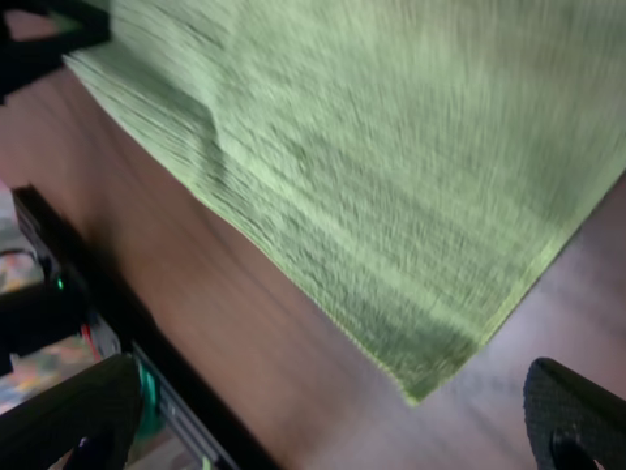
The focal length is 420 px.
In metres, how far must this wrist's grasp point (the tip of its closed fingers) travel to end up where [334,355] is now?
0.114

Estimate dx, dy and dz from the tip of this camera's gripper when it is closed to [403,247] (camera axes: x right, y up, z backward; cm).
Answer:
(3.1, 3.0, -6.4)

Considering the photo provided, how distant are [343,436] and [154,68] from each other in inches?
9.03

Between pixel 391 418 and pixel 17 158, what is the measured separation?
1.814 ft

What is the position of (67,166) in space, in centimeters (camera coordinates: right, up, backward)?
(-23.2, 6.5, -40.7)

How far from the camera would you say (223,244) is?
24.9 cm

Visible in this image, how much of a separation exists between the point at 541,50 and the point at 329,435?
0.204 metres

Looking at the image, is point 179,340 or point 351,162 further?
point 179,340

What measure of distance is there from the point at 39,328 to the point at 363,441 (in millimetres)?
323

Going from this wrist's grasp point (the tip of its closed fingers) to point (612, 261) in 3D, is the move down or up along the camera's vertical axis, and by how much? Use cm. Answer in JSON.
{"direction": "up", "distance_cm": 2.7}

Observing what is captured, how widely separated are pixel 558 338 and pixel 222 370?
0.751 feet

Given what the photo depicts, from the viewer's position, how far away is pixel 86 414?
7.7 cm

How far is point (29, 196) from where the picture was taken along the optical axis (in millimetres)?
518

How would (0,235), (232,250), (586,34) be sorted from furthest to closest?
(0,235), (232,250), (586,34)

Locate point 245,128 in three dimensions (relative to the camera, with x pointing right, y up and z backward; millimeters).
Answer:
(-32, 51, -204)

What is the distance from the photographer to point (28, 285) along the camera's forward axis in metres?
0.413

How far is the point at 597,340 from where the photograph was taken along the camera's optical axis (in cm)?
11.9

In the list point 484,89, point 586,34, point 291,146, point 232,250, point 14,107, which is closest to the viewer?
point 586,34

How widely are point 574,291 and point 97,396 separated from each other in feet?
0.406

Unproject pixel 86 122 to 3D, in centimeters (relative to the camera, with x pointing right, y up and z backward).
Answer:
(-18.0, 9.0, -34.2)

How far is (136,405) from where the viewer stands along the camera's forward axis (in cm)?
9.5

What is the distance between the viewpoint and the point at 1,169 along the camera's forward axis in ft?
2.013

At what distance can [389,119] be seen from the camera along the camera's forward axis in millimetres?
147

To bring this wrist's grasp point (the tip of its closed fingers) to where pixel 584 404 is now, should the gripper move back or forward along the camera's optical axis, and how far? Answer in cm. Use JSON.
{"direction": "back", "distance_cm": 2.4}

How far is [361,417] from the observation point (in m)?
0.205

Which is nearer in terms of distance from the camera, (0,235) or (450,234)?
(450,234)

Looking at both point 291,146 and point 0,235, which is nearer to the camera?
point 291,146
